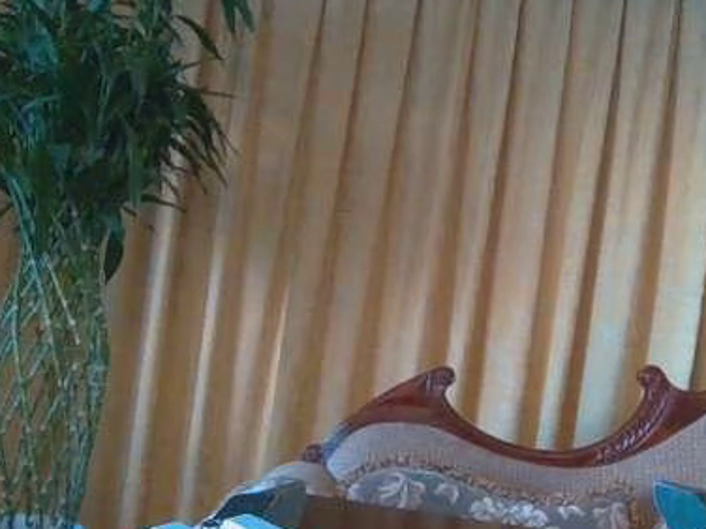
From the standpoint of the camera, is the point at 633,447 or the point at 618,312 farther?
the point at 618,312

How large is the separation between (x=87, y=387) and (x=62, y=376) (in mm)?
69

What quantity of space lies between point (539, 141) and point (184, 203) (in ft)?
4.087

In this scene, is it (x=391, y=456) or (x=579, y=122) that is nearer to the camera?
(x=391, y=456)

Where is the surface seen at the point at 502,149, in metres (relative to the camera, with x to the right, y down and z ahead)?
(0.514, -0.394, 2.528)

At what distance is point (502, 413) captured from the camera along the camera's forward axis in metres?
2.443

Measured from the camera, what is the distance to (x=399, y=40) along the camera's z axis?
261.6cm

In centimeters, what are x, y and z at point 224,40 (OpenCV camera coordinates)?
(-43.5, -77.3, 270.4)

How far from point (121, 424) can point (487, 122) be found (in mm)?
1643

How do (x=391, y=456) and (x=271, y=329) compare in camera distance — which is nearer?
(x=391, y=456)

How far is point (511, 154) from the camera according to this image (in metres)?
2.520

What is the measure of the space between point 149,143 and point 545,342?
1.378 meters

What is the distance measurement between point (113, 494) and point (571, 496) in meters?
1.657

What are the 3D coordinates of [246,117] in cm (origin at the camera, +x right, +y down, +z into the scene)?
(-35.7, -50.6, 267.5)

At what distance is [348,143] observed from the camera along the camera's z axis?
261.4 cm

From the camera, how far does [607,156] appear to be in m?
2.473

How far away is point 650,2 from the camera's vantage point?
249.0 cm

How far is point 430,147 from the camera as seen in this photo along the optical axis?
256.7cm

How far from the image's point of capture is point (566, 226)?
2468mm

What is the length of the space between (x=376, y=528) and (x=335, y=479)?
1.134m

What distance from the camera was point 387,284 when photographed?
255.1 cm
